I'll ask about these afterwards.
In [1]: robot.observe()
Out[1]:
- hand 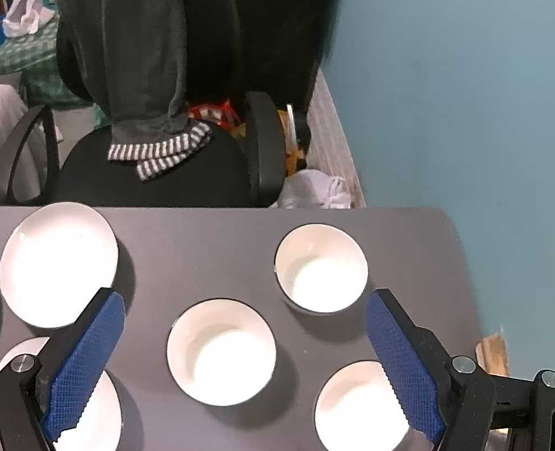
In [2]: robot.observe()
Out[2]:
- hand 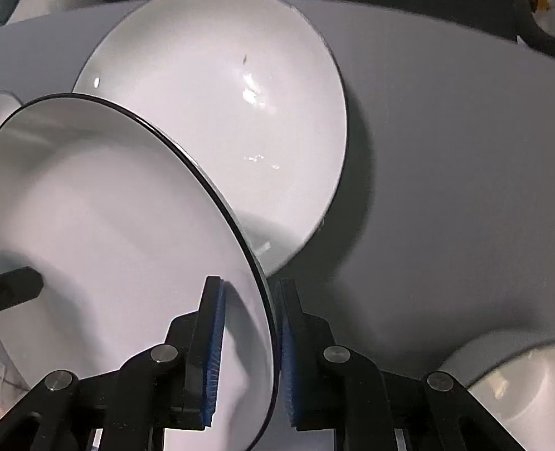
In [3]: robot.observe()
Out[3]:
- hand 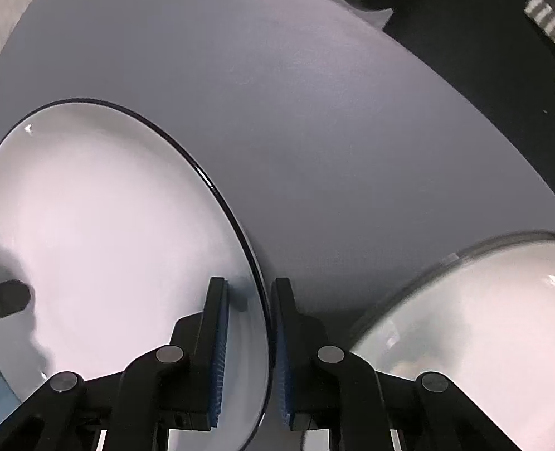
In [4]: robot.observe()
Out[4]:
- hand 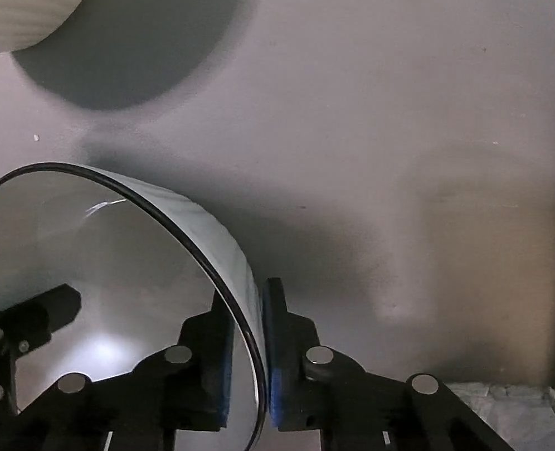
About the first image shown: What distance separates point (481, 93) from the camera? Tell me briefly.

The depth is 0.399 meters.

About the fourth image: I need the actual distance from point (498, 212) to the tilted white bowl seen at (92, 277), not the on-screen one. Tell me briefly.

It's about 0.194 meters.

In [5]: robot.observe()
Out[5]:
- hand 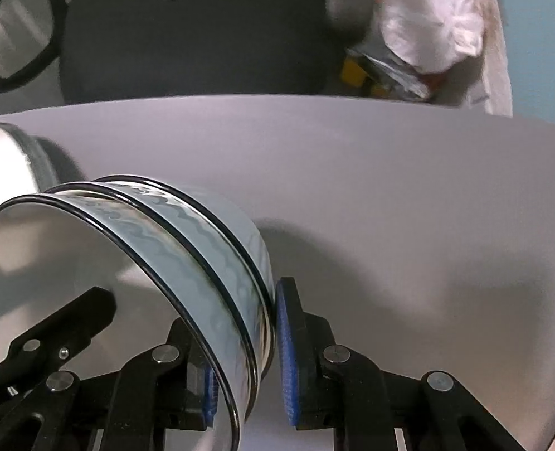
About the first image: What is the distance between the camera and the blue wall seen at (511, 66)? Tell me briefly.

The depth is 0.325 meters.

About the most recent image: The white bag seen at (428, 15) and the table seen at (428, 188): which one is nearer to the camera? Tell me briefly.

Pretty sure it's the table.

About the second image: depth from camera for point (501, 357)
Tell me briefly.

Approximately 0.160 meters.

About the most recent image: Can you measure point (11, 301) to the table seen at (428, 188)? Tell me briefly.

Close to 0.239 meters.

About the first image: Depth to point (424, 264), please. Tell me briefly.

0.472 meters or so.

